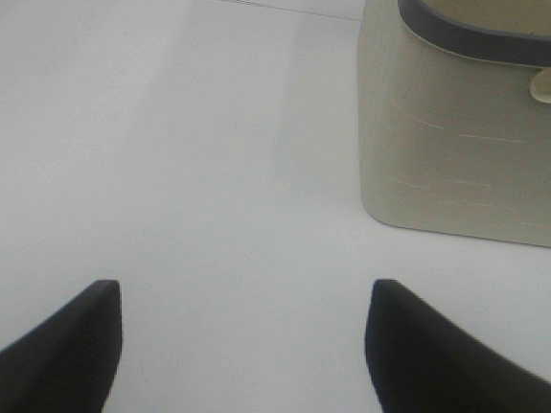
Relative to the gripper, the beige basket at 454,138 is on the right.
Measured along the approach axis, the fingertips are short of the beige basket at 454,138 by 9.0 inches.
